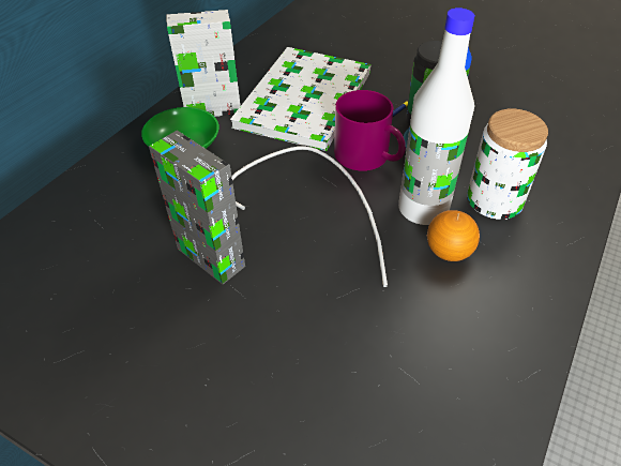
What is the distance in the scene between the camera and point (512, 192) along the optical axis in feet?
2.507

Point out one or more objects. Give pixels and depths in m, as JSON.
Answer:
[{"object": "box", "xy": [199, 205], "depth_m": 0.644}, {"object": "book", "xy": [300, 98], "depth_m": 0.987}, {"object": "bottle", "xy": [439, 126], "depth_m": 0.677}, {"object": "bowl", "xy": [184, 122], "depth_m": 0.954}]

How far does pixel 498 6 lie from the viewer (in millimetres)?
1255

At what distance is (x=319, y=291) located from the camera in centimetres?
73.1

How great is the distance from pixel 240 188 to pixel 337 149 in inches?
6.43

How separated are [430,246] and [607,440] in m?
1.171

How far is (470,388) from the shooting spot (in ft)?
2.092

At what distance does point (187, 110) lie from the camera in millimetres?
951

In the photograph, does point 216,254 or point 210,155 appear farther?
point 216,254

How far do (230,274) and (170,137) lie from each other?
0.633ft

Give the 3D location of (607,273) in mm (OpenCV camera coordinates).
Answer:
(1040, 142, 1918)

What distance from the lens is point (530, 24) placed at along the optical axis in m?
1.202

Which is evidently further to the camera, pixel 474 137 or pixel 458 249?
pixel 474 137

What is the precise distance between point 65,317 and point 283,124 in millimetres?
440

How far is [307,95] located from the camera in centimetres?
99.1

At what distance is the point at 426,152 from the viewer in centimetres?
71.2

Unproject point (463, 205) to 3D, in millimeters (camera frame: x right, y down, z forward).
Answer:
(229, -42, 833)

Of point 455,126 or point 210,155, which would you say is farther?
point 455,126
